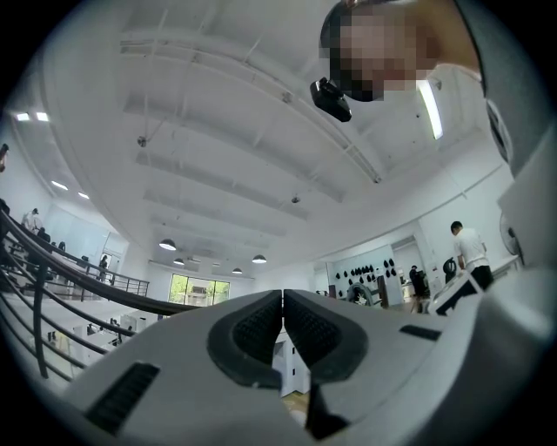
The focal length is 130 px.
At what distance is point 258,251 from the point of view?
6.33 metres

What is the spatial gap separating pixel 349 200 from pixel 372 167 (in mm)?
1154

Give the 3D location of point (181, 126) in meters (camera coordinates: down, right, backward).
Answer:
(-1.667, -1.707, -1.652)

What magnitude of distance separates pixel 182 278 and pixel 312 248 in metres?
6.40

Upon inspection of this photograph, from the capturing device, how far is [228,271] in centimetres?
621.4

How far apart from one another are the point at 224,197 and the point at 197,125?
2050 millimetres

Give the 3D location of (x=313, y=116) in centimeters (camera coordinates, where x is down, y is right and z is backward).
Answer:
(-166.3, 53.0, -168.6)

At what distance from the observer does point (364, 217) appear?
2.93 meters

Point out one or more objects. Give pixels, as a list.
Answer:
- person (471, 248)

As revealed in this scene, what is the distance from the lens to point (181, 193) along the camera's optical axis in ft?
10.82

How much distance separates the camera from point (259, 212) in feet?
14.01

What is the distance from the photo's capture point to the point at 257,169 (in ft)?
9.37

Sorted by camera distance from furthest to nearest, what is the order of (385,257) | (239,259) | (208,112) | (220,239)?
(239,259), (220,239), (385,257), (208,112)

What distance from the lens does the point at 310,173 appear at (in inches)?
116.49

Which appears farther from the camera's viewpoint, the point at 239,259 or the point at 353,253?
the point at 239,259

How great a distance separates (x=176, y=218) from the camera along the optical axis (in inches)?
157.95

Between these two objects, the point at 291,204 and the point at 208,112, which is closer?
the point at 208,112

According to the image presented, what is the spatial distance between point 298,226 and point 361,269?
298.3 cm
